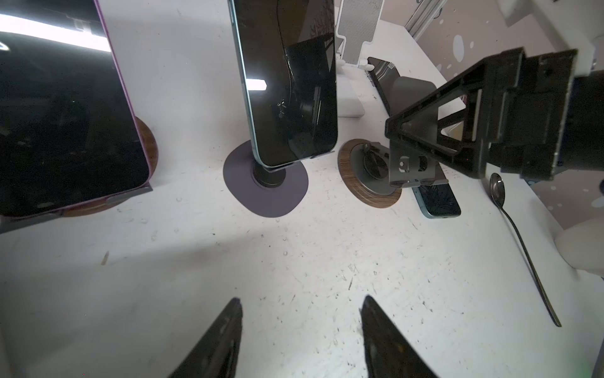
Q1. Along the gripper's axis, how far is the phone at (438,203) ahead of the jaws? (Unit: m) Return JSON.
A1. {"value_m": 0.185}

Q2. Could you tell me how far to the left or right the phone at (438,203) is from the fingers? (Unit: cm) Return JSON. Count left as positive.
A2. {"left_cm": -18.8}

